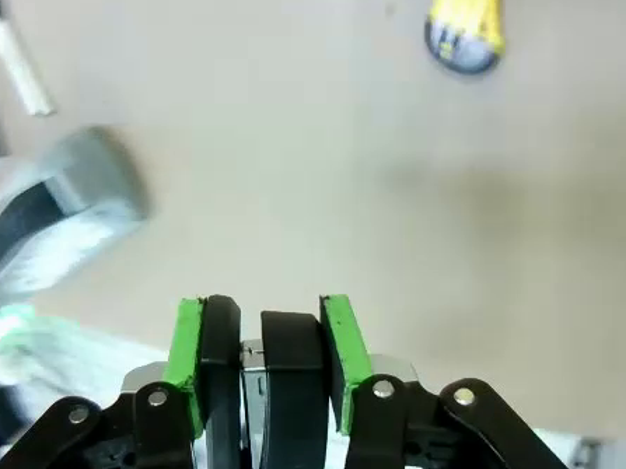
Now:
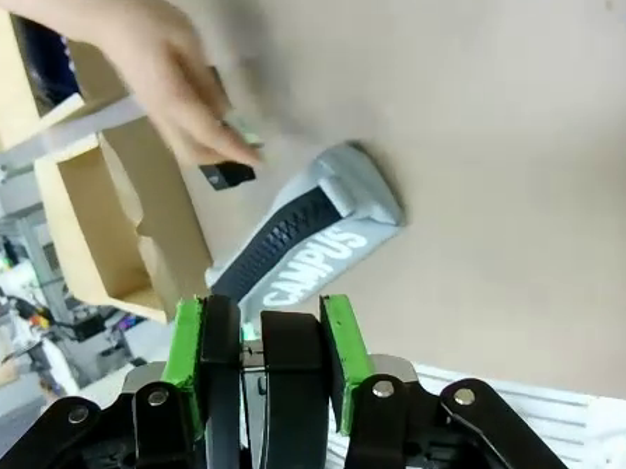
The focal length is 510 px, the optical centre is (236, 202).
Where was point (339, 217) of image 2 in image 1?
[70, 213]
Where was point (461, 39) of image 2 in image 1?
[216, 29]
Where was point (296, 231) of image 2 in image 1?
[26, 226]
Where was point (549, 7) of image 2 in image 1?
[319, 3]
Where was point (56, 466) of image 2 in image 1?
on the gripper
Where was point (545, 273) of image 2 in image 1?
[295, 284]
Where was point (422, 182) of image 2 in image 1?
[166, 177]
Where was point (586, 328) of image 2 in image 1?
hidden
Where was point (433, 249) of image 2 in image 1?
[178, 247]
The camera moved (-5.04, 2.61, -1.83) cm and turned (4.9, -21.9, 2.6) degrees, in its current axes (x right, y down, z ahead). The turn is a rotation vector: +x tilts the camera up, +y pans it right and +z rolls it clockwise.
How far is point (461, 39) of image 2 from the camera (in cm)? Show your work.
In image 1: (216, 29)
Lens distortion: too large to triangulate
Estimated depth ≈ 29.0 cm
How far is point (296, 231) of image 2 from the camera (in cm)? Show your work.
In image 1: (26, 226)
Lens distortion: too large to triangulate
Estimated depth ≈ 35.4 cm
